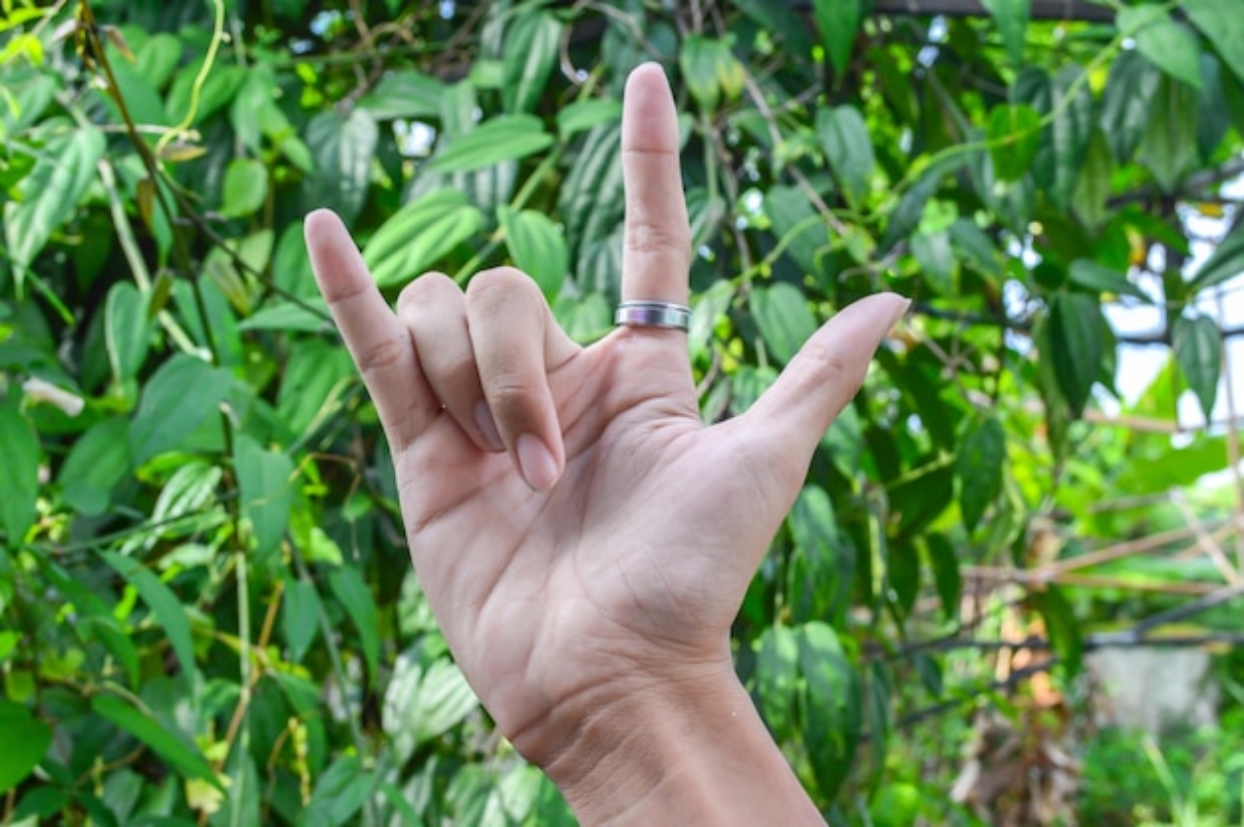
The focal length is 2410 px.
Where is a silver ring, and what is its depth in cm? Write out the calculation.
Pixel: (654, 315)
Edge pixels: (615, 313), (690, 317)
Size in pixels = √((690 - 615)² + (317 - 313)²) = 75 px
Physical size ≈ 2.0 cm
Depth = focal length · physical size / size in pixels = 2410 · 2.0 / 75 = 64.3 cm
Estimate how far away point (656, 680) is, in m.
0.594
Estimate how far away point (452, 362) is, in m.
0.593
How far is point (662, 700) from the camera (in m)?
0.594
